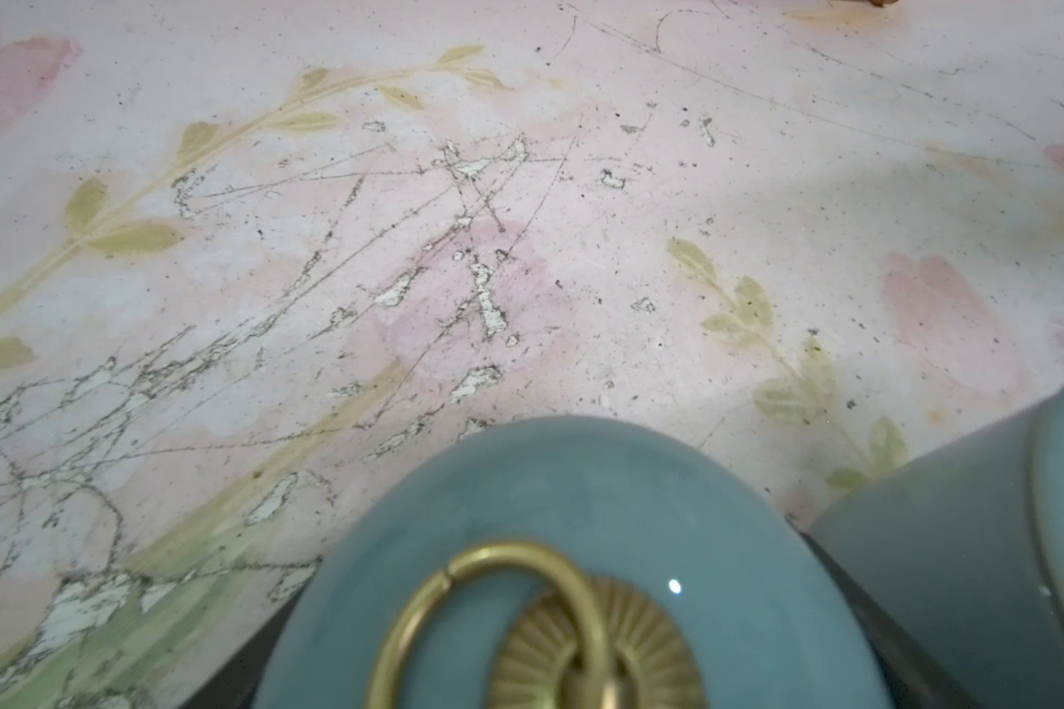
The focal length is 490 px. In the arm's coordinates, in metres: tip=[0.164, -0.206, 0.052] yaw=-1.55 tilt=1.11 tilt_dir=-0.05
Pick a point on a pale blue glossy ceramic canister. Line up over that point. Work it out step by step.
Pale blue glossy ceramic canister: pixel (803, 670)
Spot straight below the gripper: (547, 598)
Offset right in the picture: about 0.024 m
Offset up in the picture: about -0.014 m
Picture right, in the arm's axes = (cos(yaw), sin(yaw)) = (cos(-1.55), sin(-1.55)) = (0.021, -1.000)
Picture up, in the arm's axes = (-sin(yaw), cos(yaw)) = (1.000, 0.021)
Move = offset right * picture right + offset up * picture up = 0.024 * (0.021, -1.000) + (-0.014) * (1.000, 0.021) = (-0.013, -0.024) m
Goal = tip + move = (0.164, -0.206) + (-0.013, -0.024) = (0.151, -0.230) m
Distance to move = sqrt((-0.013)^2 + (-0.024)^2) = 0.027 m
Lined up to begin with (within 0.02 m)? 0.027 >= 0.02, so no
